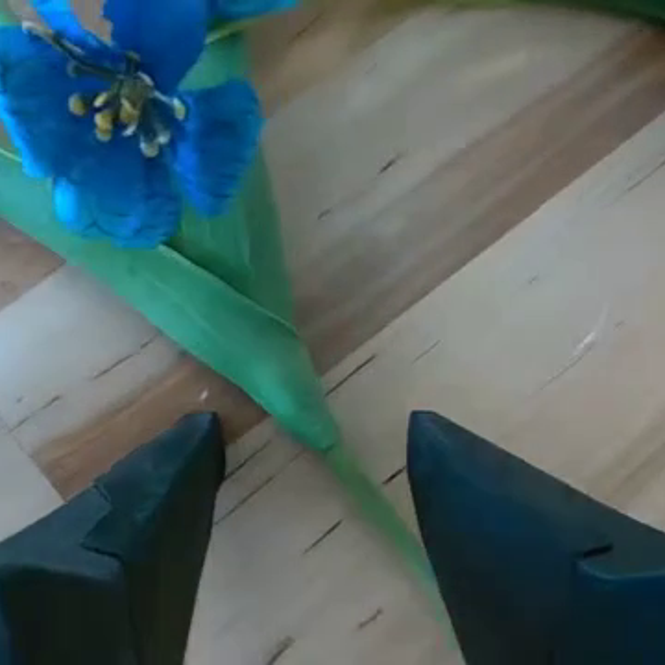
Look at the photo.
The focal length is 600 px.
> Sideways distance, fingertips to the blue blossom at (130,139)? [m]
Left 0.026 metres
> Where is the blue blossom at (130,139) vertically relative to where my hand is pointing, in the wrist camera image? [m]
Up 0.053 metres
